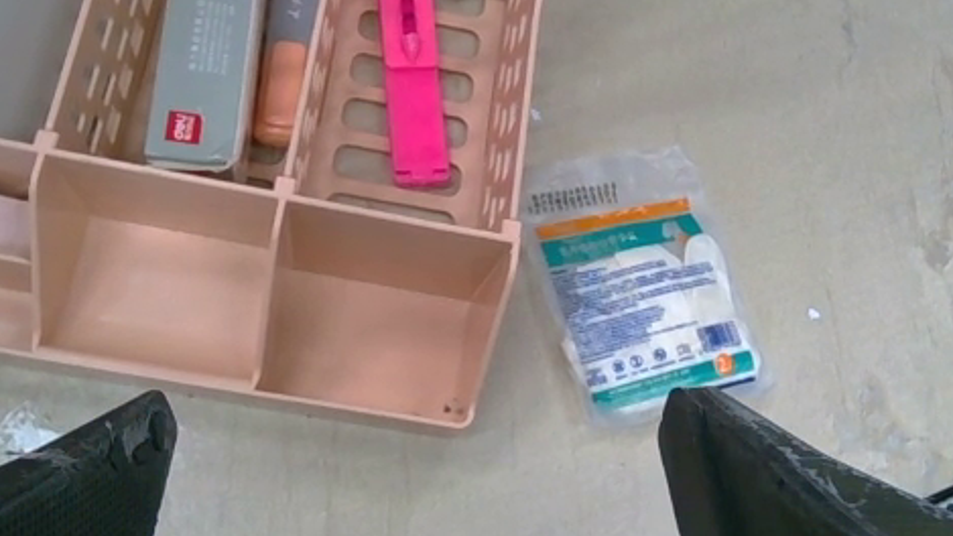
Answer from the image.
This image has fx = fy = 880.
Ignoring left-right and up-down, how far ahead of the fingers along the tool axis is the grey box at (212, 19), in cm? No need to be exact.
22 centimeters
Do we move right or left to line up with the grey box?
left
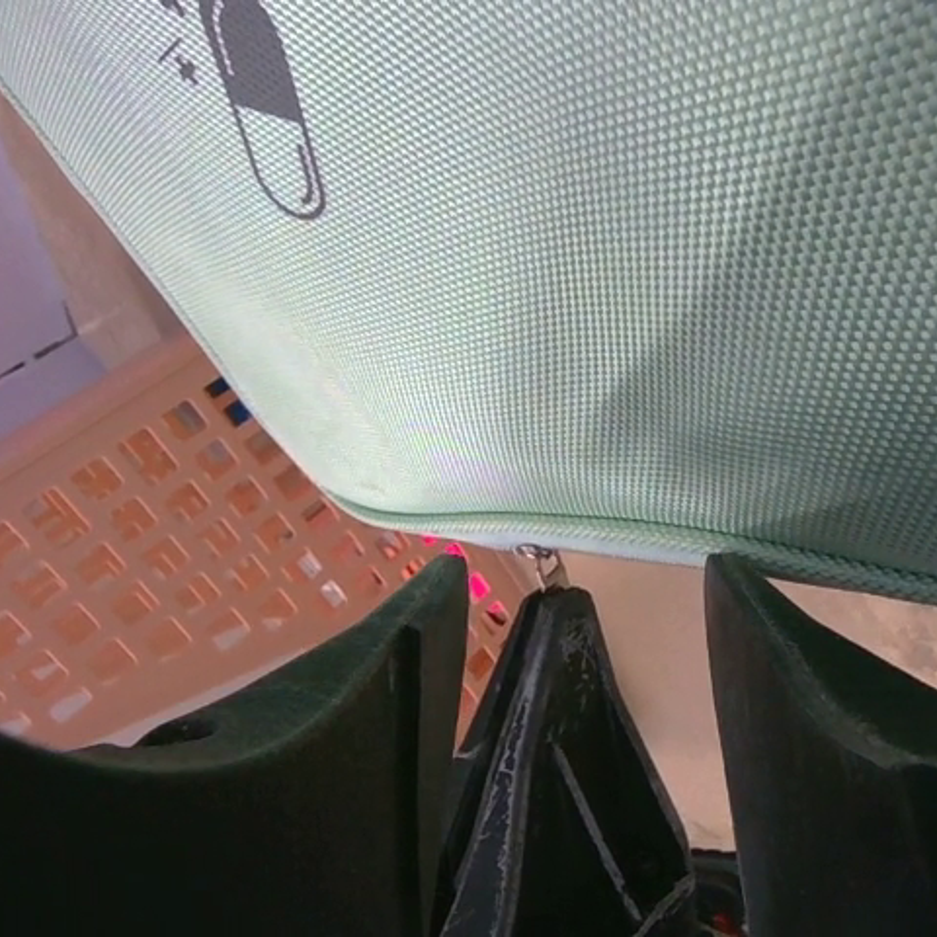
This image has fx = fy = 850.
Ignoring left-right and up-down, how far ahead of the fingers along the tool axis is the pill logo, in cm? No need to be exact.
6 centimeters
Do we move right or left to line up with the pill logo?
left
